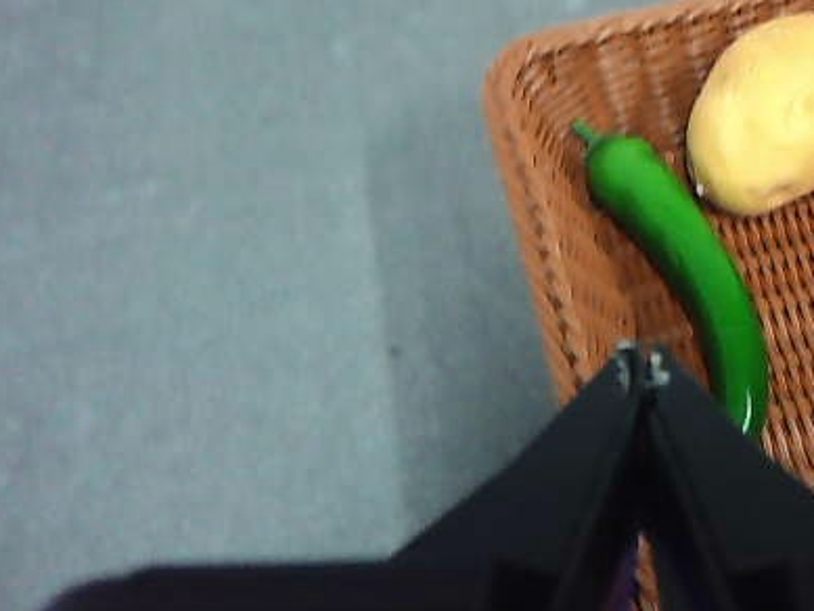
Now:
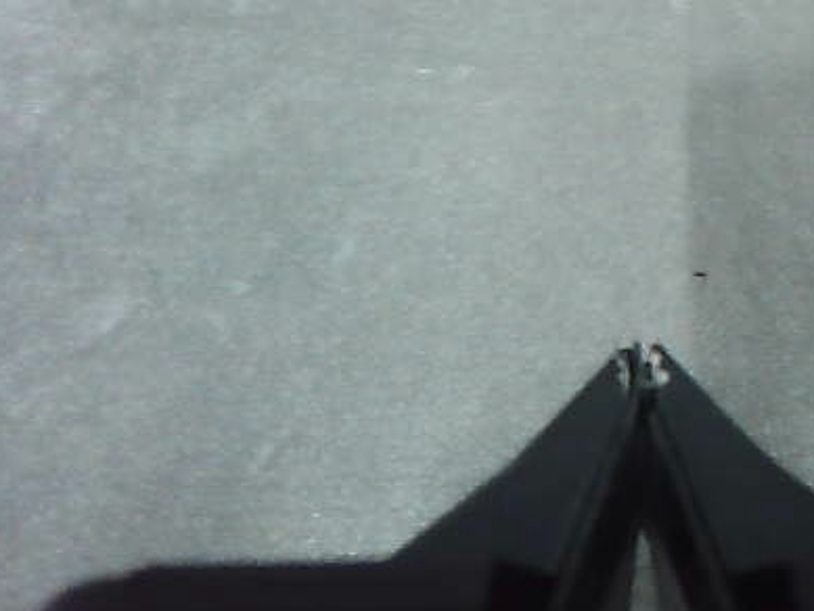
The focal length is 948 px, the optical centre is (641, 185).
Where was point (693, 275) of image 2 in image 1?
[389, 353]
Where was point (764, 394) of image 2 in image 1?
[456, 450]
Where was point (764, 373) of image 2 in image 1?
[454, 432]
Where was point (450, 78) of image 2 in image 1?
[141, 198]
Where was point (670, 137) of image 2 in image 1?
[354, 212]
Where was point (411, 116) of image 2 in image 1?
[112, 253]
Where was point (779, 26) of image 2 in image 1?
[438, 57]
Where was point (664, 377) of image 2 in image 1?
on the gripper
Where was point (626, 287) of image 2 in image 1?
[335, 383]
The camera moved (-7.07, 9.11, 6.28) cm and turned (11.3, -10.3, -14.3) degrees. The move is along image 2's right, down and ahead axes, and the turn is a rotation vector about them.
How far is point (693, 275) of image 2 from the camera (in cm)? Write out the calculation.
In image 1: (389, 353)
Lens distortion: small
Without the rotation = (389, 353) rotated by (-11.3, 10.3, 14.3) degrees = (499, 495)
Disparity in y = 495 − 275 = 220 px
Pixels from centre = 495 − 185 = 310 px
Depth = (focal length × move down − pixels from centre × move ahead) / disparity = (948 × 9.11 − 310 × 6.28) / 220 = (8636.28 − 1946.8) / 220 = 6689.48 / 220 = 30.4 cm
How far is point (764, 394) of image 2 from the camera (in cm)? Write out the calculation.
In image 1: (456, 450)
Lens distortion: small
Without the rotation = (456, 450) rotated by (-11.3, 10.3, 14.3) degrees = (534, 618)
Disparity in x = 534 − 764 = -230 px
Pixels from centre = 534 − 641 = -107 px
Depth = (focal length × move right − pixels from centre × move ahead) / disparity = (948 × (-7.07) − (-107) × 6.28) / (-230) = (-6702.36 − (-671.96)) / (-230) = -6030.4 / (-230) = 26.2 cm
